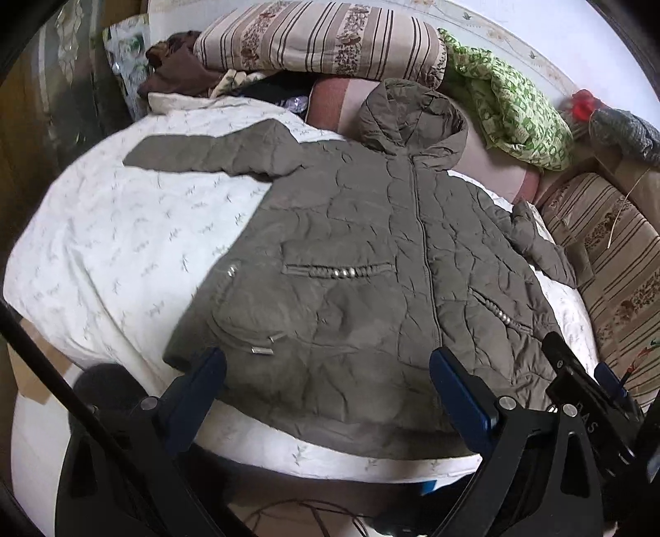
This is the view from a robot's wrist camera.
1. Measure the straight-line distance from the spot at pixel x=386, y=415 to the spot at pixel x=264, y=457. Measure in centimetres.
12.7 cm.
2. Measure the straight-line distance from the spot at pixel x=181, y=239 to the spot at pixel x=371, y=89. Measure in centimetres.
63.7 cm.
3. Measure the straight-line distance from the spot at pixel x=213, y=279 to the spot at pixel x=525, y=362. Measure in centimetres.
40.6 cm.
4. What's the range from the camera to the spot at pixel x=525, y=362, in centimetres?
25.8 cm.
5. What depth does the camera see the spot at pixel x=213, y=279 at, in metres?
0.237 m.
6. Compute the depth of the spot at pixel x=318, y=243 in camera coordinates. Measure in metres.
0.314 m.
